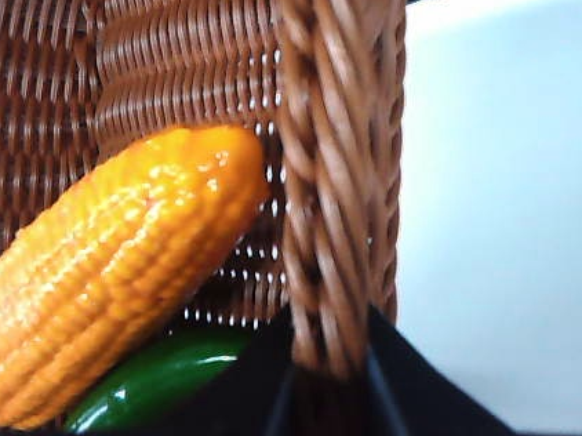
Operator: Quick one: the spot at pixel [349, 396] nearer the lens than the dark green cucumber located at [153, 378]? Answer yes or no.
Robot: Yes
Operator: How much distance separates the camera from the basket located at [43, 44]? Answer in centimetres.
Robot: Approx. 24.3 centimetres
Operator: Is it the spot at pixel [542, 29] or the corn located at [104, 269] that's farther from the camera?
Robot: The spot at pixel [542, 29]
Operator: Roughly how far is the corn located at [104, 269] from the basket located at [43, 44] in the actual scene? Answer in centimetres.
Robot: Approx. 12.7 centimetres
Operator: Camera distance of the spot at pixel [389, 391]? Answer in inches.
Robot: Approx. 3.6 inches
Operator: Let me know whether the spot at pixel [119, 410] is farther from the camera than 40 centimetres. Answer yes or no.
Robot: No
